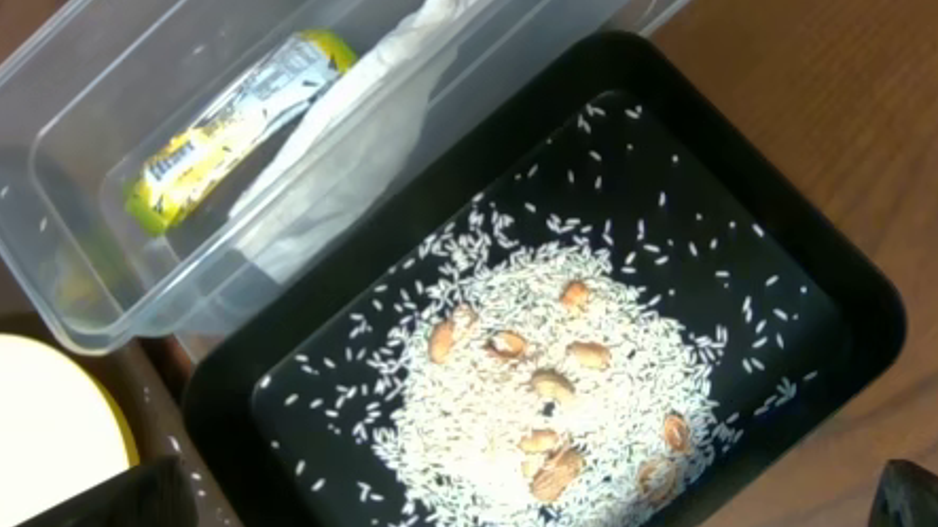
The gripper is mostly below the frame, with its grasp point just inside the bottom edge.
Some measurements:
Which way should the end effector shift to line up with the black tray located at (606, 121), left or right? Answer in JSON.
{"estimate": "right"}

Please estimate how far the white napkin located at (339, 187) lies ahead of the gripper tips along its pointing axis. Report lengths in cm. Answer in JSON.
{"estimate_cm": 22.0}

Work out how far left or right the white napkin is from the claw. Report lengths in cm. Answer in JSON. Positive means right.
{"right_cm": -8.3}

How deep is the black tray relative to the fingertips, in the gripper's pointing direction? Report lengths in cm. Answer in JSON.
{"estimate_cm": 26.5}

